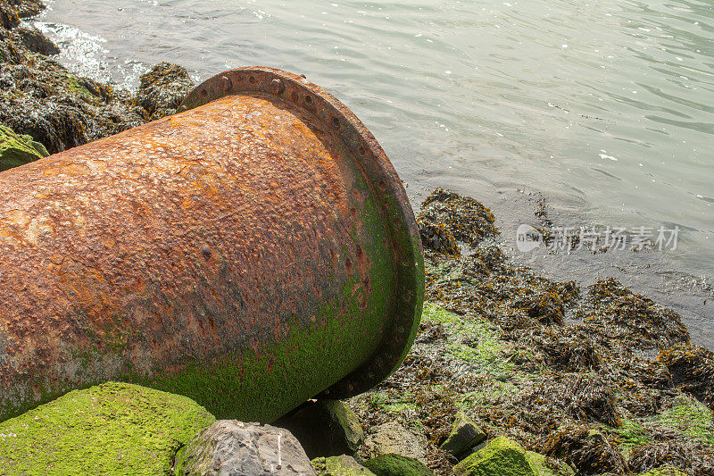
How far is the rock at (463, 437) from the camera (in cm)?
339.6
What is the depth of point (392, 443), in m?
3.430
